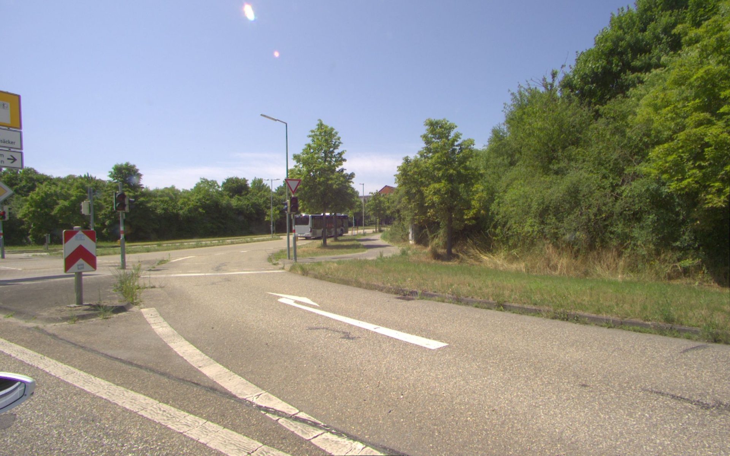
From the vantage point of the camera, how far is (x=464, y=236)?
809 inches

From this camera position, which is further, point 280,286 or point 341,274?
point 341,274

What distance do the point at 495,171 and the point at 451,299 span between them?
12783 millimetres

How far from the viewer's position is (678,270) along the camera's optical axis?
10.8m

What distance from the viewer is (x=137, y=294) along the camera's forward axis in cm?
846

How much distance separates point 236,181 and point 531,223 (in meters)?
71.5

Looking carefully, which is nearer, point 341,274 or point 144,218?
point 341,274

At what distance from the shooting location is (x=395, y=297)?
29.0ft

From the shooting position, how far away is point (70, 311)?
6517 mm

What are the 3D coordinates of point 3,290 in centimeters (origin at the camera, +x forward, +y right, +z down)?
(920, -893, 132)

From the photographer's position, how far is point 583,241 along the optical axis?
12904 mm

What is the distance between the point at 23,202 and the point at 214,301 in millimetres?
60103

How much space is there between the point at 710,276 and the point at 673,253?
1.06m

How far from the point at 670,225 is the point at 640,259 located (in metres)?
1.27

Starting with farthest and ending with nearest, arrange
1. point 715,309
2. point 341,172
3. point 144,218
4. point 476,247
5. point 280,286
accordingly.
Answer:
point 144,218 > point 341,172 > point 476,247 > point 280,286 > point 715,309

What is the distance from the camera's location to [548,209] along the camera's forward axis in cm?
1435

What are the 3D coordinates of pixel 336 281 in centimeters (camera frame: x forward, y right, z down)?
(1138, -87, 135)

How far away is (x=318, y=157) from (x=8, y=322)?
21890 mm

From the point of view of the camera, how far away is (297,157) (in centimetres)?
2719

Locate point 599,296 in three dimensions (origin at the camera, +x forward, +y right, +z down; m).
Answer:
(7.45, 4.66, 1.18)

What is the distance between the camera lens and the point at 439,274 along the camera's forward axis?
11.8 m

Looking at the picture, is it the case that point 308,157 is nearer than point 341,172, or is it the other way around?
point 308,157

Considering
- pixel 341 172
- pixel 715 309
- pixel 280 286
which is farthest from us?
pixel 341 172
